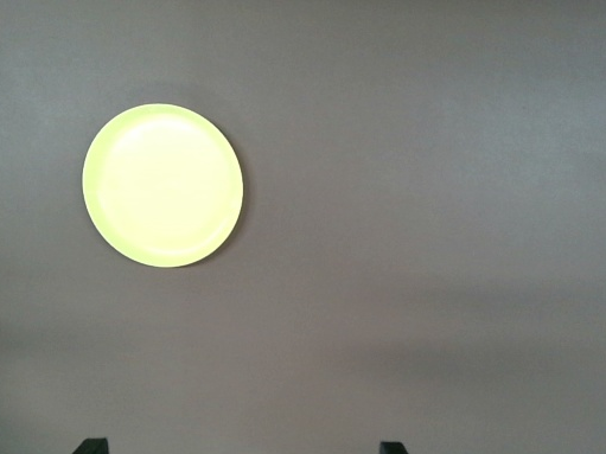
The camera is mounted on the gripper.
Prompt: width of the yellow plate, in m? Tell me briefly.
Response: The physical width of the yellow plate comes out to 0.186 m.

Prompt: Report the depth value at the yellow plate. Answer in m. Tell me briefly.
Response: The distance between the lens and the yellow plate is 0.540 m.

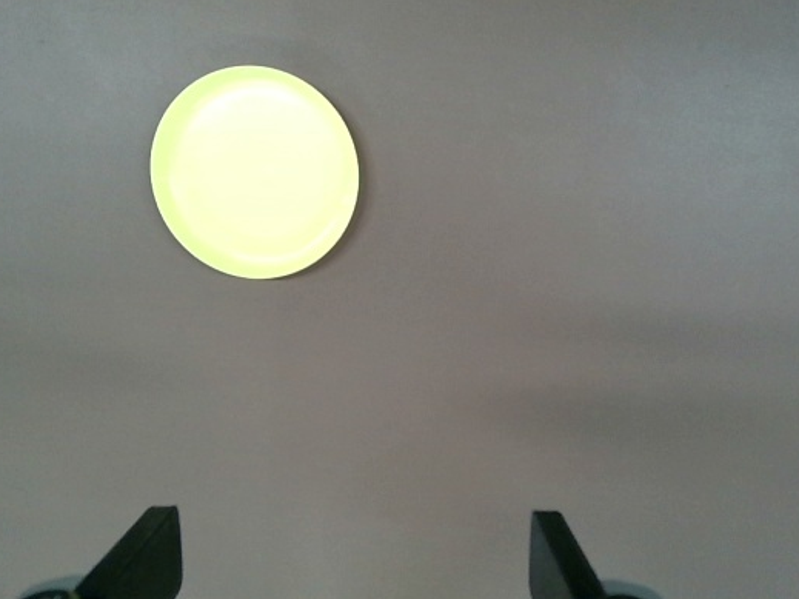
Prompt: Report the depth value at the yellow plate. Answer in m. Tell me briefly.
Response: The distance between the lens and the yellow plate is 0.540 m.

